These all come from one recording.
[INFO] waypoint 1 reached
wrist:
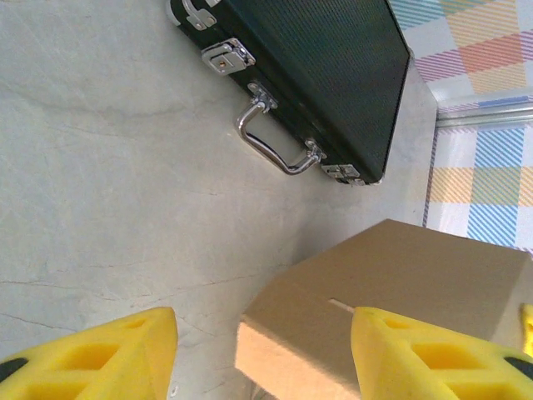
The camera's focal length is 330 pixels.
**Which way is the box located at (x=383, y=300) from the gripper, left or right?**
Right

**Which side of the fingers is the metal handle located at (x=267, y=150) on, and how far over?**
Right 0.6 centimeters

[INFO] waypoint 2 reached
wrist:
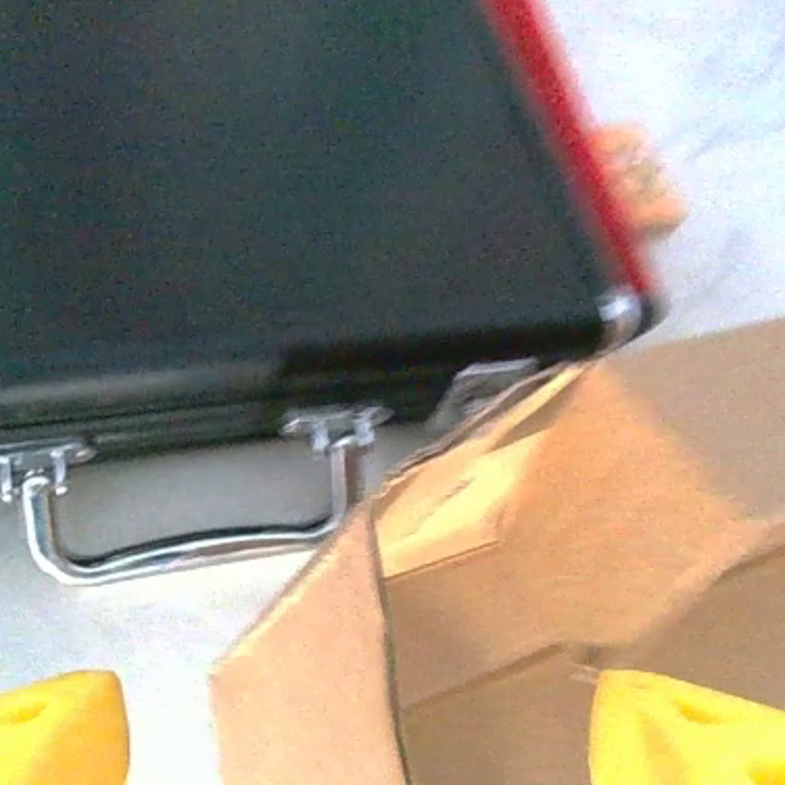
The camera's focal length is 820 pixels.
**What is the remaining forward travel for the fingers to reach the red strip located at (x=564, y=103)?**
30.6 centimeters

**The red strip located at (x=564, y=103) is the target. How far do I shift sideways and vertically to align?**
Right 9.1 centimeters / up 3.6 centimeters

